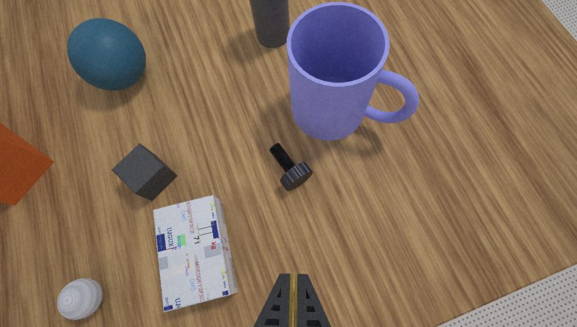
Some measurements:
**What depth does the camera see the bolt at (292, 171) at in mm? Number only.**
263

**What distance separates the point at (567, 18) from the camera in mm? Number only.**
1098

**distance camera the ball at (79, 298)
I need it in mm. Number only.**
239

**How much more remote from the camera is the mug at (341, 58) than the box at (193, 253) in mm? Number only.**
44

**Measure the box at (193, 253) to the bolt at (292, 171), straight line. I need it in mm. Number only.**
103

